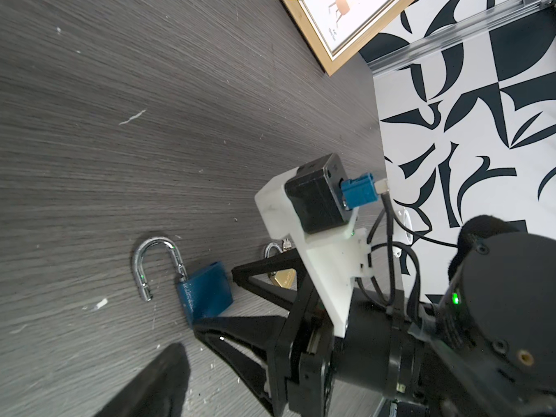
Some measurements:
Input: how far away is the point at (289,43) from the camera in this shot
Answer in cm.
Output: 39.8 centimetres
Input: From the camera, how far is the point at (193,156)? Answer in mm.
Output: 240 millimetres
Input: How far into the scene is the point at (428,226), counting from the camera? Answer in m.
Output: 0.734 metres
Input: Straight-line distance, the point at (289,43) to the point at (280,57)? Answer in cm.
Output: 4.2 centimetres
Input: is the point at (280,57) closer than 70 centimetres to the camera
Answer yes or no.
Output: yes
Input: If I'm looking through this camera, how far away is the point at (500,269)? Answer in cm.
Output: 10.5 centimetres
